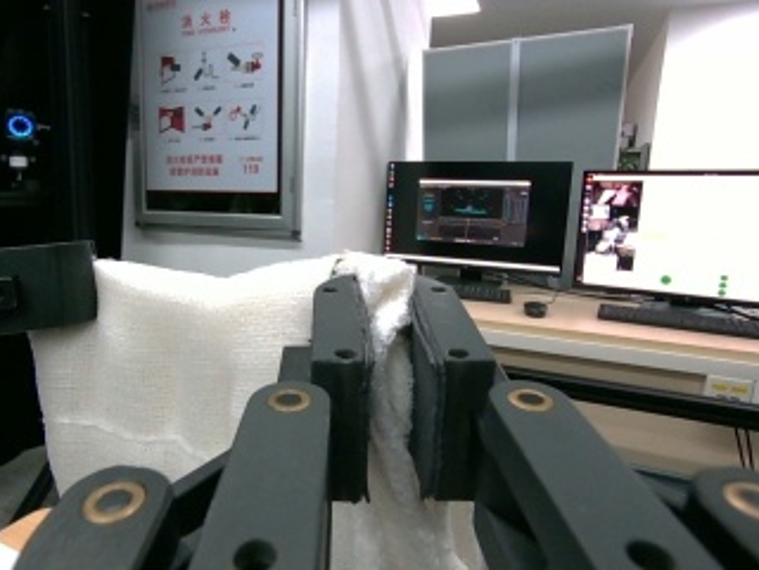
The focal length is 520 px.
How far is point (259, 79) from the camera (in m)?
1.509
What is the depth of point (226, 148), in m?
1.592
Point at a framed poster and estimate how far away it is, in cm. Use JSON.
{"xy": [219, 46], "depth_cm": 154.4}
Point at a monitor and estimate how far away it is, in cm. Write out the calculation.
Location: (693, 236)
Endpoints: (706, 302), (711, 172)
Apparent span = sqrt((711 - 706)^2 + (302 - 172)^2) = 130 px
Real span ≈ 35.4 cm
Distance = focal length * real span / apparent span = 520 * 35.4 / 130 = 141.6 cm
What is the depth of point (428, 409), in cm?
7.9
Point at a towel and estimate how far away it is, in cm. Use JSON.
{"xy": [152, 374], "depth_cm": 14.3}
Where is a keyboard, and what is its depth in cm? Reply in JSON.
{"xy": [639, 314], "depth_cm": 138.5}
